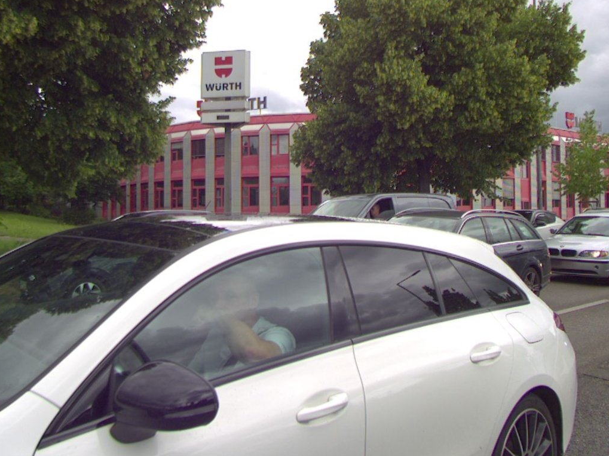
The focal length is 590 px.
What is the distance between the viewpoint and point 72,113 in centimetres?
1100

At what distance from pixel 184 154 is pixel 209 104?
16.7m

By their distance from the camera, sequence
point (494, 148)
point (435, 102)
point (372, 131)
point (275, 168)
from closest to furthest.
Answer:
point (435, 102)
point (372, 131)
point (494, 148)
point (275, 168)

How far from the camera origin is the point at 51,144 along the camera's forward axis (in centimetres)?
1117

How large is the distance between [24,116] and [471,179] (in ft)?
48.9

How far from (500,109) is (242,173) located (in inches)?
996

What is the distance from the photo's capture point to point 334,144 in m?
19.1

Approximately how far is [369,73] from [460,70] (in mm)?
2590

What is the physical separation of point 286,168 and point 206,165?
6120 millimetres

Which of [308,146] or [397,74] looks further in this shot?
[308,146]

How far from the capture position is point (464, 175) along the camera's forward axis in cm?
2048

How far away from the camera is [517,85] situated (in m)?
17.3

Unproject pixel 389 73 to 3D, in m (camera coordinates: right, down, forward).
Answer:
(2.34, -4.14, 16.48)

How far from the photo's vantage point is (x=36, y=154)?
46.8 feet

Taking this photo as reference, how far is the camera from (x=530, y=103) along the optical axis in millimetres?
18642

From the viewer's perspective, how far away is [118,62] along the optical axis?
1073 centimetres

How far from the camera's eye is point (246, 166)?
133 feet

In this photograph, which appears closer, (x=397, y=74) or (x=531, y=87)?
(x=397, y=74)

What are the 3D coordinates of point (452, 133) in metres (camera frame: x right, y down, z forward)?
(4.27, -2.65, 17.61)

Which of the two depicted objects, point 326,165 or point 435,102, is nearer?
point 435,102

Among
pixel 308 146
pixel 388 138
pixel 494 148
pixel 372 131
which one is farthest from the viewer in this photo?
pixel 494 148

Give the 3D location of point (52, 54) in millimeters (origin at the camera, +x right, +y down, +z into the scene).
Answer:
(-3920, -2599, 8804)

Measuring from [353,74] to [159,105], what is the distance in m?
8.51
